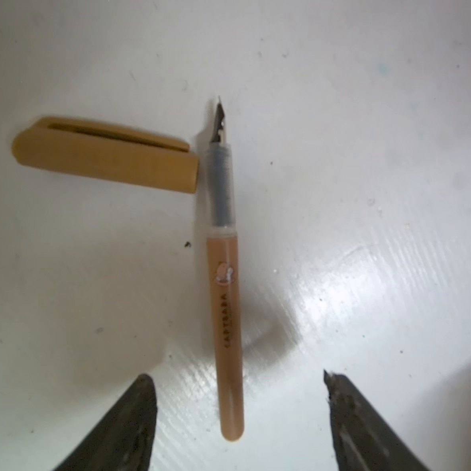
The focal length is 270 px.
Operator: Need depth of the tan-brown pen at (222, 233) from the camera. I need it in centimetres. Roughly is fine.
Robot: Approximately 10 centimetres.
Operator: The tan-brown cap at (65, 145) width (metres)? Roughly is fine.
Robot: Close to 0.02 metres.
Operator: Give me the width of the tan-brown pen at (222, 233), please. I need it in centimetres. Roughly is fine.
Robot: Somewhere near 1 centimetre.
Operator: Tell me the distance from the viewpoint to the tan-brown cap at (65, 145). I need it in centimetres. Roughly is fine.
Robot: Roughly 9 centimetres.
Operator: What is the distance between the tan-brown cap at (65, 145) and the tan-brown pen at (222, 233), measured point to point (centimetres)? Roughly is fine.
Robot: Best guess: 6 centimetres.
